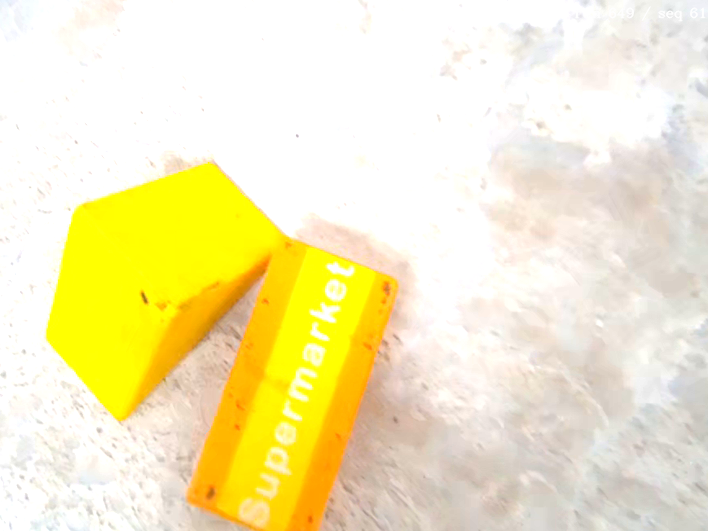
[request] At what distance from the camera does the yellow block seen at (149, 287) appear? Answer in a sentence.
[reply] In camera coordinates, the yellow block seen at (149, 287) has a depth of 0.101 meters.
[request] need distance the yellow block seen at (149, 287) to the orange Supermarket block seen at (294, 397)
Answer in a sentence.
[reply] The straight-line distance between the yellow block seen at (149, 287) and the orange Supermarket block seen at (294, 397) is 0.036 meters.
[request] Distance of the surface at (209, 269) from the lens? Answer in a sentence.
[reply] The surface at (209, 269) appears at a camera distance of 0.111 meters.
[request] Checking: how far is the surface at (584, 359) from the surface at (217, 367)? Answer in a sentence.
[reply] The distance separating the surface at (584, 359) and the surface at (217, 367) is roughly 0.085 meters.
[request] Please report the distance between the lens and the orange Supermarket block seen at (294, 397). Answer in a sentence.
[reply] The orange Supermarket block seen at (294, 397) is at a depth of 0.110 meters.
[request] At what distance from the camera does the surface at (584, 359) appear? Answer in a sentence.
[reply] From the look of it, the surface at (584, 359) is 0.130 meters from the camera.
